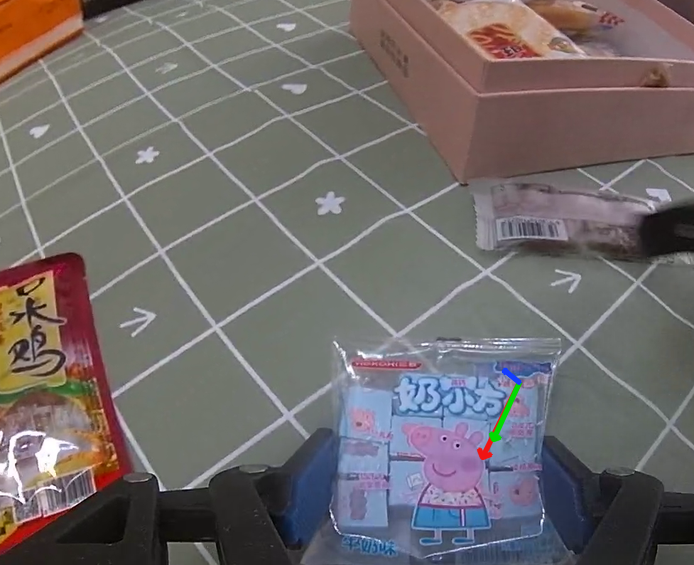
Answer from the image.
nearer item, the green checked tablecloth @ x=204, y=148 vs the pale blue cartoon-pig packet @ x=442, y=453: the pale blue cartoon-pig packet
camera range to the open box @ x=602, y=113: 23.4 cm
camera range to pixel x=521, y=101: 21.9 cm
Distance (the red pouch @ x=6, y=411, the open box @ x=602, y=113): 29.3 cm
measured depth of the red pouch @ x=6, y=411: 16.2 cm
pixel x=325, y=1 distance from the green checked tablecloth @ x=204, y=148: 22.5 cm
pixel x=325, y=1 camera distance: 41.3 cm
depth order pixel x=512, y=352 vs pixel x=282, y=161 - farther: pixel x=282, y=161
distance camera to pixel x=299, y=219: 23.5 cm
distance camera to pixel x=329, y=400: 17.8 cm
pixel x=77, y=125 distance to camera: 29.8 cm
